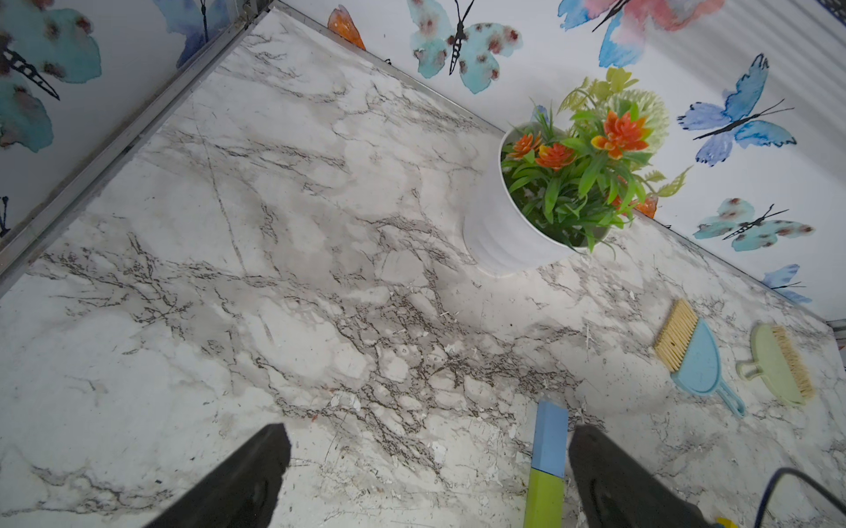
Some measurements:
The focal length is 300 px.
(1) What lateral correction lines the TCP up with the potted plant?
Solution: The lateral offset of the potted plant from the gripper fingertips is 10.6 centimetres right.
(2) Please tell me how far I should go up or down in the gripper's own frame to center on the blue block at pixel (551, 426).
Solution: The up/down move of the end effector in its own frame that lines it up with the blue block at pixel (551, 426) is 18.5 centimetres down.
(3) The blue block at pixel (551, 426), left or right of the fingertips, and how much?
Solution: The lateral offset of the blue block at pixel (551, 426) from the gripper fingertips is 12.8 centimetres right.
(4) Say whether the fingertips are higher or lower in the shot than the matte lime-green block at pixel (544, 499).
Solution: In the shot, the fingertips appear higher than the matte lime-green block at pixel (544, 499).
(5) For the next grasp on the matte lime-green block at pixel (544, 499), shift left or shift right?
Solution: The lateral correction needed for the matte lime-green block at pixel (544, 499) is to the right.
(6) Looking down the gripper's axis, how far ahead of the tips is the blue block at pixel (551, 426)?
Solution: Counting only the direction the gripper points, the blue block at pixel (551, 426) is ahead of the jaw tips by 14.2 centimetres.
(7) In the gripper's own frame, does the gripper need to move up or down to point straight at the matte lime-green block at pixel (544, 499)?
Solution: In the gripper's frame, pointing straight at the matte lime-green block at pixel (544, 499) requires the gripper to move down.
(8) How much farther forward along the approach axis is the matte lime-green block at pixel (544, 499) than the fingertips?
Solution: Ignoring sideways offset, the matte lime-green block at pixel (544, 499) is ahead of the fingertips along the tool axis by 9.5 centimetres.
